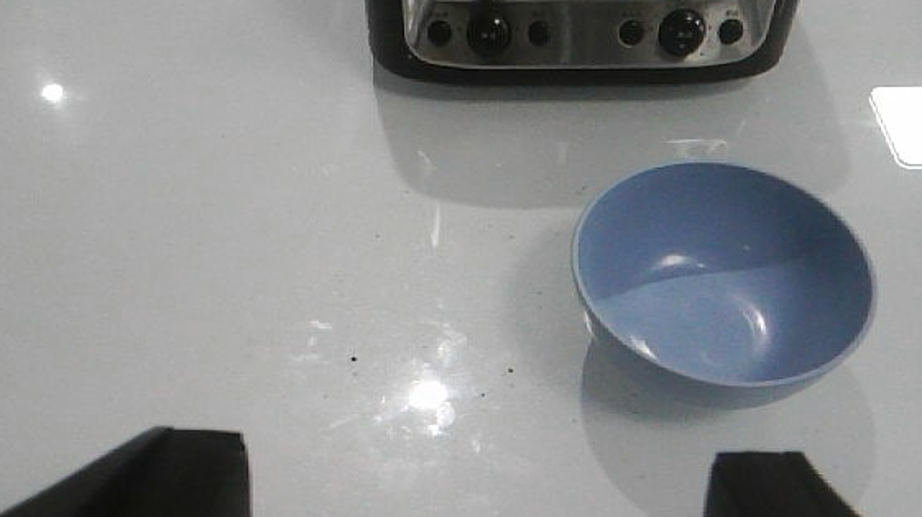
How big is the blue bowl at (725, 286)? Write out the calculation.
True size ≈ 13.1 cm
Edges: (577, 284), (873, 284)
Apparent size = 873 - 577 = 296 px
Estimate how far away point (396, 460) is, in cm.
36.9
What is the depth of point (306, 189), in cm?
47.7
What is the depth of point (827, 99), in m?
0.527
